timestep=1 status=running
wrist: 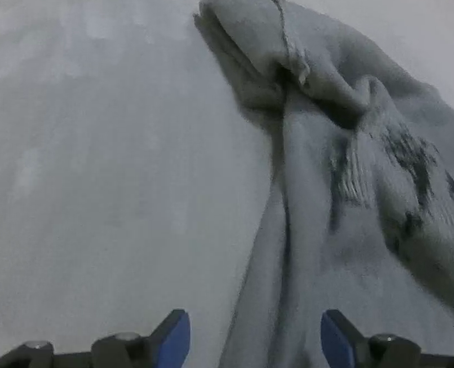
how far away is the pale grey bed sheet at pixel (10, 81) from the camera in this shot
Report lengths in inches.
7.8
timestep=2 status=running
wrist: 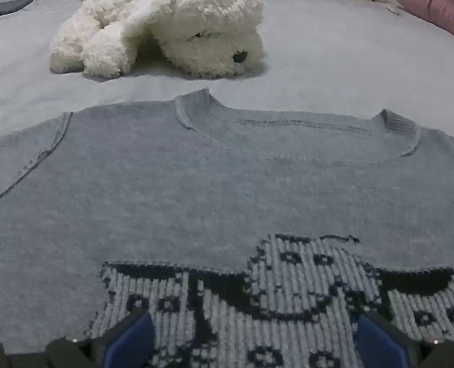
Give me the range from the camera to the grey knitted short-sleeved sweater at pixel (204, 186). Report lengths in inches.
9.5
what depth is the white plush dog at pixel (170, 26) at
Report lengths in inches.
16.5
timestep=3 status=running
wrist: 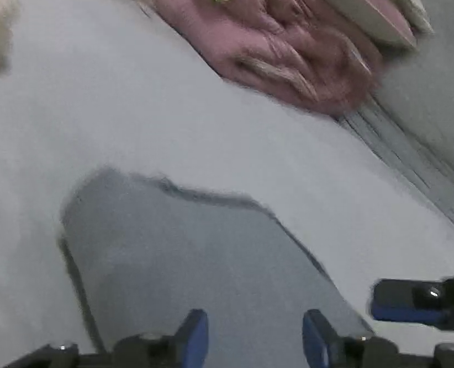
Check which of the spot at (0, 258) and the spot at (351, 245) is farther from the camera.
spot at (351, 245)
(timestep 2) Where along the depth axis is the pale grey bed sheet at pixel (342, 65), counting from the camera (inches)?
19.8
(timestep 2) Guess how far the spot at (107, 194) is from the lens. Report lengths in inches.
9.1
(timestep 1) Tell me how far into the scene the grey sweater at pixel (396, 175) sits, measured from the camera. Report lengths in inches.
9.0
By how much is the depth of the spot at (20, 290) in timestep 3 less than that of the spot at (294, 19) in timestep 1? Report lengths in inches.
2.1
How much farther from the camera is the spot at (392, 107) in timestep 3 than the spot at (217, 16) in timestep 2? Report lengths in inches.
25.0
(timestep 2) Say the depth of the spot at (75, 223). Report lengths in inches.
8.2
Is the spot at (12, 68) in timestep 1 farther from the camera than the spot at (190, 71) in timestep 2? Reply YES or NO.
NO
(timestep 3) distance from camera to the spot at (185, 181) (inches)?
16.4
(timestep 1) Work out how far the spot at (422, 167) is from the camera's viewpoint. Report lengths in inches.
9.4
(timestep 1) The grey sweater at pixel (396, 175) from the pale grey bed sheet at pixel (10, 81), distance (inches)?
8.8
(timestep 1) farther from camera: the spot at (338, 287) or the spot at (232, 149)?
spot at (232, 149)
